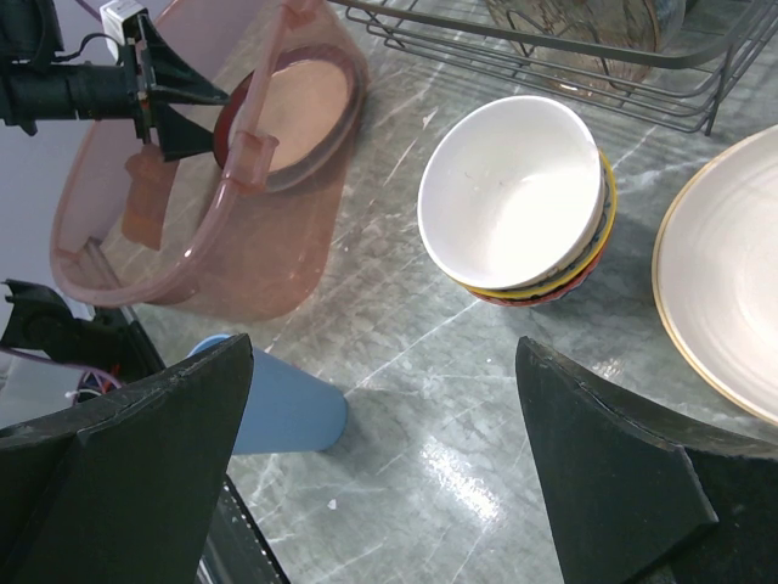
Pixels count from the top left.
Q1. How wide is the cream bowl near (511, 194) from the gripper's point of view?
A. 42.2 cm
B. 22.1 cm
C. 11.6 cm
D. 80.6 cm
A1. C. 11.6 cm

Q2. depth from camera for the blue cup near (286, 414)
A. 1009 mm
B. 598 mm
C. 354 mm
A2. C. 354 mm

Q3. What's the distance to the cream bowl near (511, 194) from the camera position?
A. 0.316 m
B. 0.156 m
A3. A. 0.316 m

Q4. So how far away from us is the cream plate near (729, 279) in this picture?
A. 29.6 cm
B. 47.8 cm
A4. A. 29.6 cm

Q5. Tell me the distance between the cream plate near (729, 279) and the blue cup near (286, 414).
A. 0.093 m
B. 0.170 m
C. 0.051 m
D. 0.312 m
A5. D. 0.312 m

